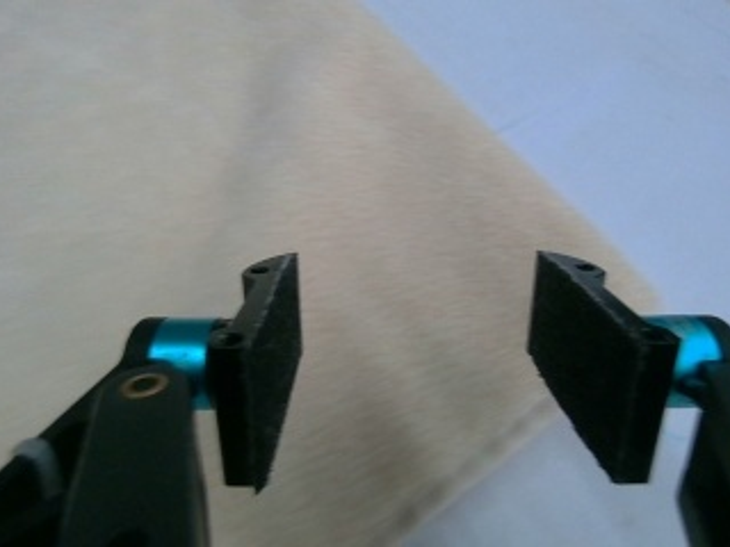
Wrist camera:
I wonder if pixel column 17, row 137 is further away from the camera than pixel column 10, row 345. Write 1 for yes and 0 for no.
1
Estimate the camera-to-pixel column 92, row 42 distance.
Approximately 222 mm
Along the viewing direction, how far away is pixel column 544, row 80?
Approximately 214 mm
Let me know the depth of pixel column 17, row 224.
Approximately 171 mm
